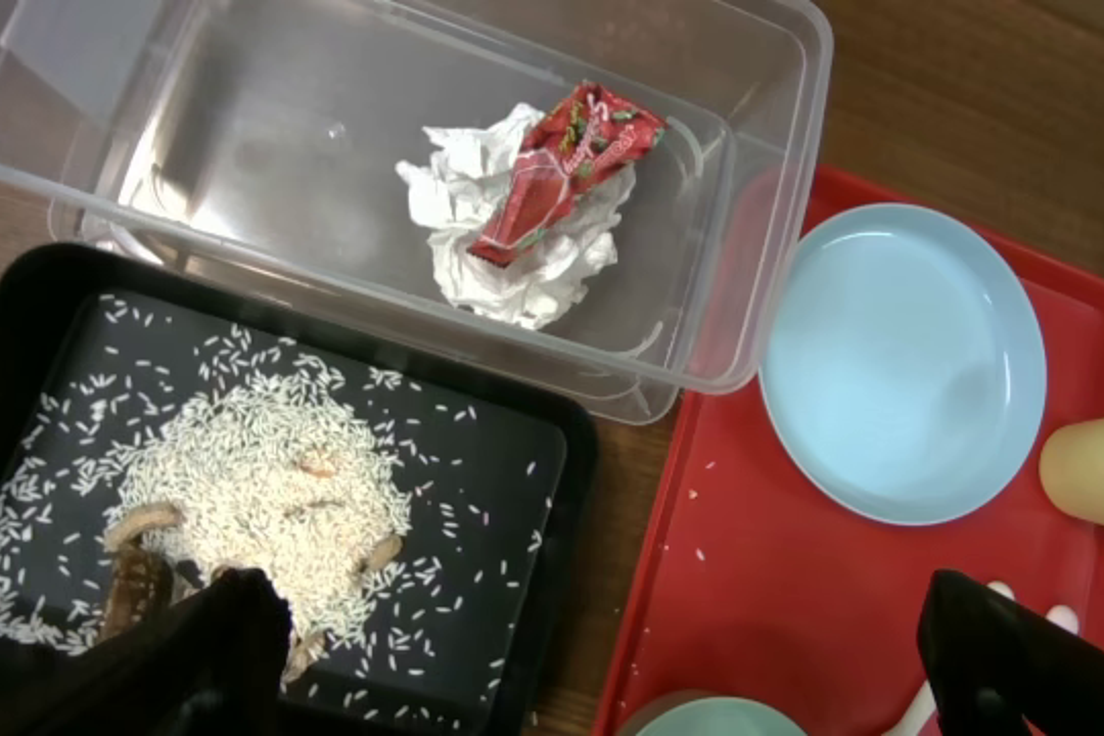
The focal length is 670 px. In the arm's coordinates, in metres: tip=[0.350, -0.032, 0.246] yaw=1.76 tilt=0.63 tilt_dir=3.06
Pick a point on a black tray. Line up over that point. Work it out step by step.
Black tray: pixel (52, 330)
Where the gripper would land: (509, 508)
Error right in the picture ≈ -0.212 m
Error up in the picture ≈ 0.081 m
Picture right, in the arm's axes = (cos(yaw), sin(yaw)) = (cos(1.76), sin(1.76)) = (-0.188, 0.982)
Picture up, in the arm's axes = (-sin(yaw), cos(yaw)) = (-0.982, -0.188)
Move = error right × picture right + error up × picture up = -0.212 × (-0.188, 0.982) + 0.081 × (-0.982, -0.188) = (-0.040, -0.223) m
Target = tip + move = (0.350, -0.032) + (-0.040, -0.223) = (0.310, -0.255) m
Distance to move = √((-0.040)² + (-0.223)²) = 0.227 m
Already lined up (within 0.02 m)? 0.227 ≥ 0.02, so no
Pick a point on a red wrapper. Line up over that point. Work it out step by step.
Red wrapper: pixel (600, 131)
Where the gripper would land: (509, 508)
Error right in the picture ≈ 0.040 m
Error up in the picture ≈ 0.194 m
Picture right, in the arm's axes = (cos(yaw), sin(yaw)) = (cos(1.76), sin(1.76)) = (-0.188, 0.982)
Picture up, in the arm's axes = (-sin(yaw), cos(yaw)) = (-0.982, -0.188)
Move = error right × picture right + error up × picture up = 0.040 × (-0.188, 0.982) + 0.194 × (-0.982, -0.188) = (-0.198, 0.003) m
Target = tip + move = (0.350, -0.032) + (-0.198, 0.003) = (0.152, -0.029) m
Distance to move = √((-0.198)² + 0.003²) = 0.198 m
Already lined up (within 0.02 m)? 0.198 ≥ 0.02, so no
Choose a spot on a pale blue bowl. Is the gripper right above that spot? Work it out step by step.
Pale blue bowl: pixel (904, 375)
Where the gripper would land: (509, 508)
Error right in the picture ≈ 0.230 m
Error up in the picture ≈ 0.076 m
Picture right, in the arm's axes = (cos(yaw), sin(yaw)) = (cos(1.76), sin(1.76)) = (-0.188, 0.982)
Picture up, in the arm's axes = (-sin(yaw), cos(yaw)) = (-0.982, -0.188)
Move = error right × picture right + error up × picture up = 0.230 × (-0.188, 0.982) + 0.076 × (-0.982, -0.188) = (-0.118, 0.212) m
Target = tip + move = (0.350, -0.032) + (-0.118, 0.212) = (0.232, 0.180) m
Distance to move = √((-0.118)² + 0.212²) = 0.243 m
Lined up (within 0.02 m)? 0.243 ≥ 0.02, so no
